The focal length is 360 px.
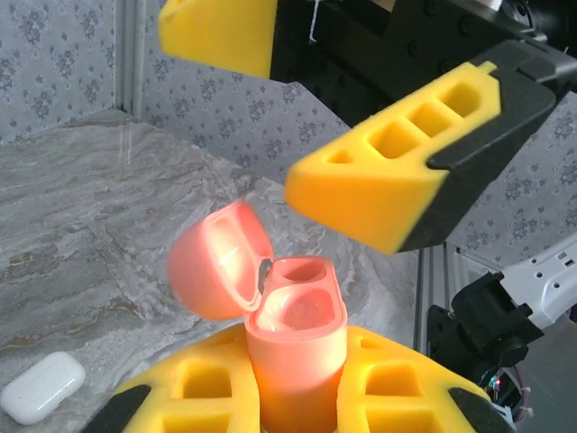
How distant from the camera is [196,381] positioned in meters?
0.071

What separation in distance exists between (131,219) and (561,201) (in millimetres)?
734

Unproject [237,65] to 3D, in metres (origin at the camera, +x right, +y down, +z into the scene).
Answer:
(-0.027, -0.074, 0.172)

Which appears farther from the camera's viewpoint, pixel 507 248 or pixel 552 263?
pixel 507 248

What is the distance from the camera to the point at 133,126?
0.728m

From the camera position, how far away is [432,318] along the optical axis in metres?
0.544

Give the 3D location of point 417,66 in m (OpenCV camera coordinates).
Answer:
(0.049, -0.059, 0.138)

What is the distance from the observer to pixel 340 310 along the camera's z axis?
74 mm

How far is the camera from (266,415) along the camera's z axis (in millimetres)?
71

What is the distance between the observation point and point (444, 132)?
0.090 meters

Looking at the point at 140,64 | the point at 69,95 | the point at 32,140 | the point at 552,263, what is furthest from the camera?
the point at 140,64

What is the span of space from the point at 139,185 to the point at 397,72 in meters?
0.535

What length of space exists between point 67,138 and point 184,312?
0.428 m

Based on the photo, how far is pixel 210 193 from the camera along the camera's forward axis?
63.2 centimetres

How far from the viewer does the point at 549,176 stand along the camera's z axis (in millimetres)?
619

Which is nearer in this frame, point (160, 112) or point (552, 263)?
point (552, 263)

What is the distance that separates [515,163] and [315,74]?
0.584m

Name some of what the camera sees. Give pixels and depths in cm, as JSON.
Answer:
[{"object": "case", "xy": [293, 347], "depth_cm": 6.4}]
